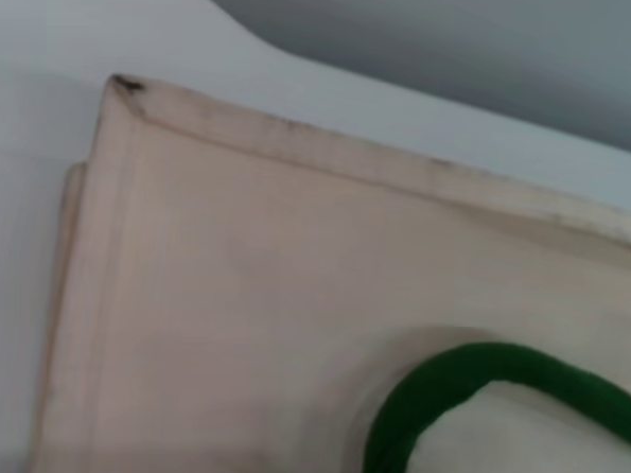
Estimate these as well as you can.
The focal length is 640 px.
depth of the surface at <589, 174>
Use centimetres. 51.4 cm.
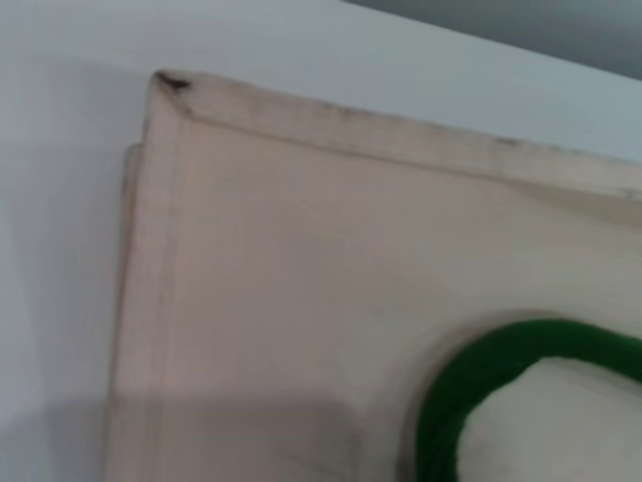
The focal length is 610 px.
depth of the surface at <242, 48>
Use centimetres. 37.6 cm.
